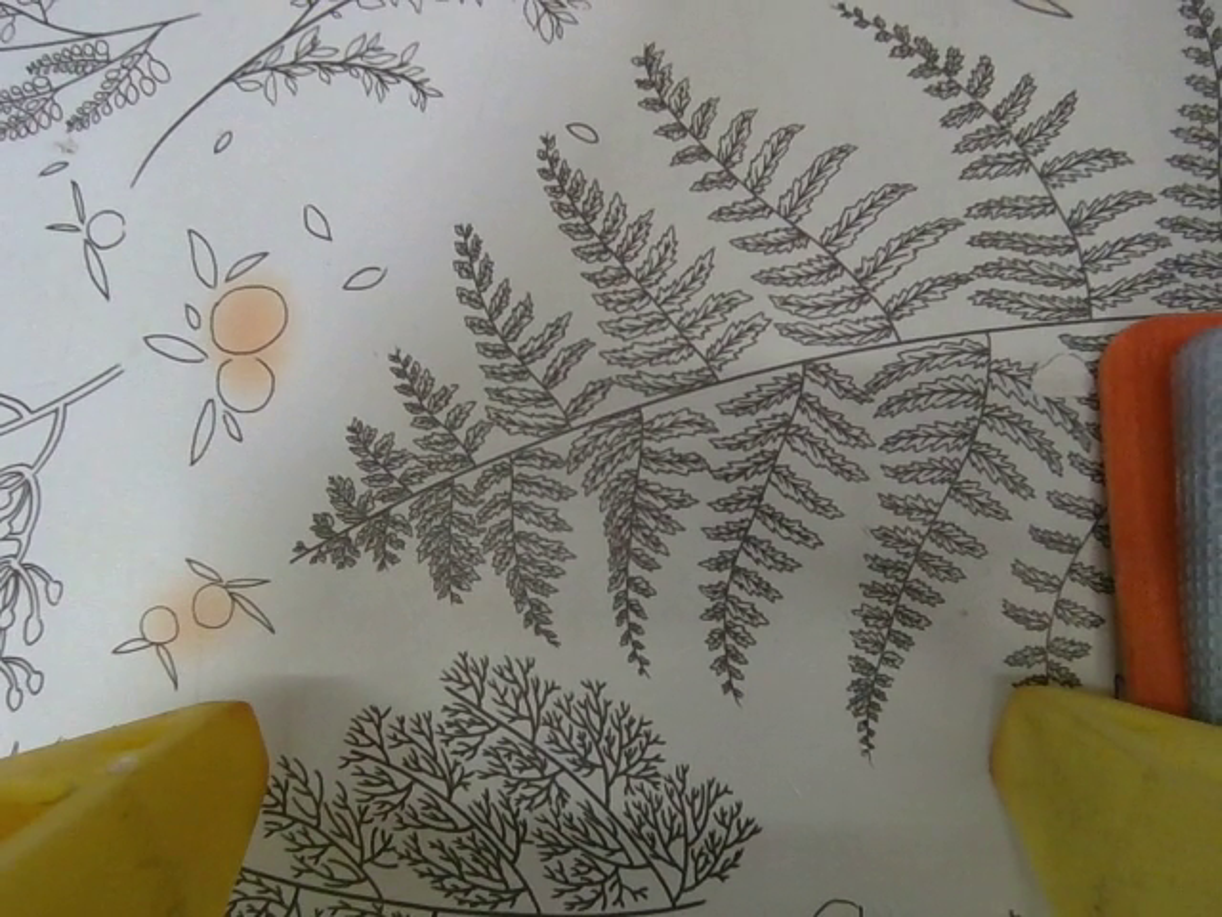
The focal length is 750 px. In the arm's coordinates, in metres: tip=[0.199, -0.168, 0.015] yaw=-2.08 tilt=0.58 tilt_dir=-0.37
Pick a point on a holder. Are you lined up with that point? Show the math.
Holder: pixel (1148, 516)
Where the gripper would land: (635, 721)
Offset right in the picture ≈ 0.063 m
Offset up in the picture ≈ 0.026 m
Picture right, in the arm's axes = (cos(yaw), sin(yaw)) = (cos(-2.08), sin(-2.08)) = (-0.487, -0.873)
Picture up, in the arm's axes = (-sin(yaw), cos(yaw)) = (0.873, -0.487)
Move = offset right · picture right + offset up · picture up = 0.063 · (-0.487, -0.873) + 0.026 · (0.873, -0.487) = (-0.008, -0.068) m
Target = tip + move = (0.199, -0.168) + (-0.008, -0.068) = (0.191, -0.236) m
Length of the move = √((-0.008)² + (-0.068)²) = 0.068 m
Lined up (within 0.02 m)? 0.068 ≥ 0.02, so no
